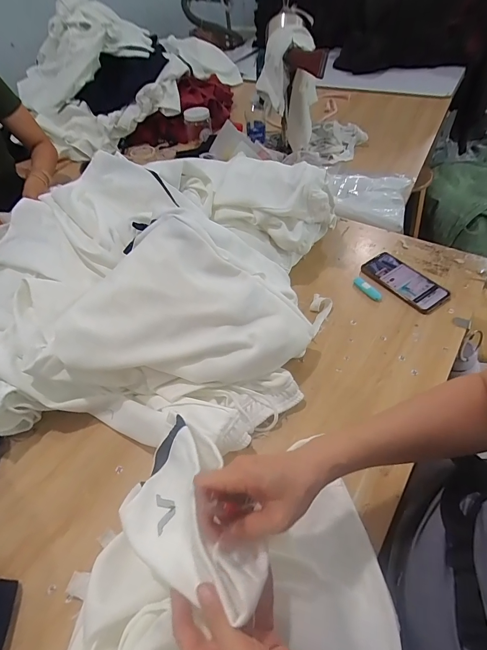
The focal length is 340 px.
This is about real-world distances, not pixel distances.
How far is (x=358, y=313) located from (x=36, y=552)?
0.616 metres

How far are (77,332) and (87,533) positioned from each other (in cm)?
27.0

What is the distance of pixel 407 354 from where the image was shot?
1.897ft

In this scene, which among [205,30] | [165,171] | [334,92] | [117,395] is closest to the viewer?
[117,395]

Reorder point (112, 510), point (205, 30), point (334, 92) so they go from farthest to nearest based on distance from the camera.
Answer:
point (205, 30), point (334, 92), point (112, 510)

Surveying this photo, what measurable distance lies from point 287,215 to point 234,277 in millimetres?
198

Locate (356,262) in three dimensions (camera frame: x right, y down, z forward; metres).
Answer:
(0.243, -0.134, 0.721)

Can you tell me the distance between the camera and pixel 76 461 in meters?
0.511

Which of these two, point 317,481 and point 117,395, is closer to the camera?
point 317,481

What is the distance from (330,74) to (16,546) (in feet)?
5.730

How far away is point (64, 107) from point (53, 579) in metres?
1.376

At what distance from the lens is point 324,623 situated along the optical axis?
0.333 m

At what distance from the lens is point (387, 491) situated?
44.7 cm

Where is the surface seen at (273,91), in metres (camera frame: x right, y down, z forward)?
(0.082, -0.638, 0.919)

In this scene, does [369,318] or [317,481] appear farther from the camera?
[369,318]

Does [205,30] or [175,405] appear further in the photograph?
[205,30]

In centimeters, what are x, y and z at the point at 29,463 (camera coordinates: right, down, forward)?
(-32.7, 21.1, 51.4)

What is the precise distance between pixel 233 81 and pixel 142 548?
170.3 cm

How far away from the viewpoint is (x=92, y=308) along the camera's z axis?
480 millimetres

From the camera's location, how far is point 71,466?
1.661 feet

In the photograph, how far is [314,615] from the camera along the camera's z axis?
0.335 metres

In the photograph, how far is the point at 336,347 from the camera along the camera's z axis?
1.975 ft

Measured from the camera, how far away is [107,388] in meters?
0.536
